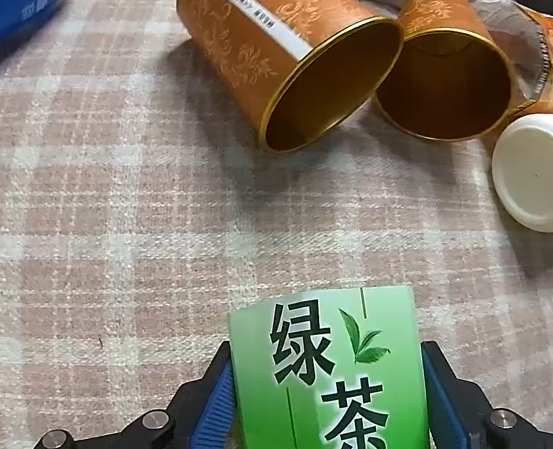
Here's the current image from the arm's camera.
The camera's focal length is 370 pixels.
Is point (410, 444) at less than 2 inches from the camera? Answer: No.
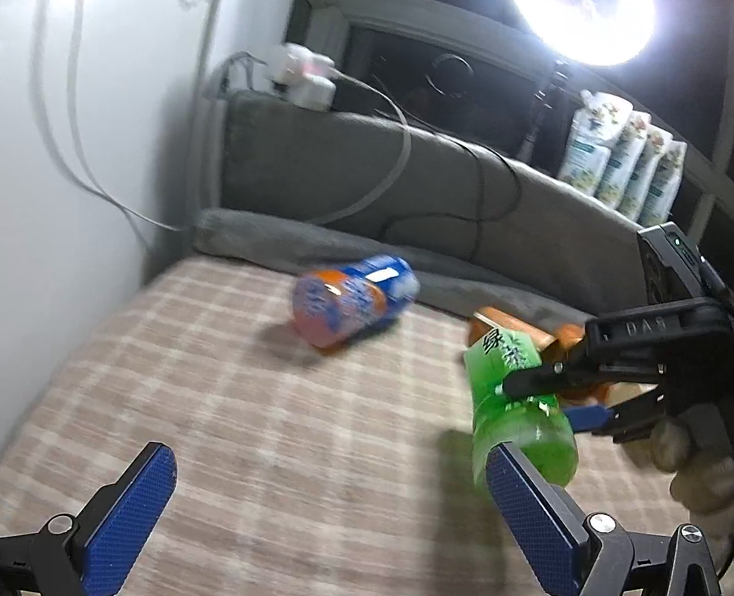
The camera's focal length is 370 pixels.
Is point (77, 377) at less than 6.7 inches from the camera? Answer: No.
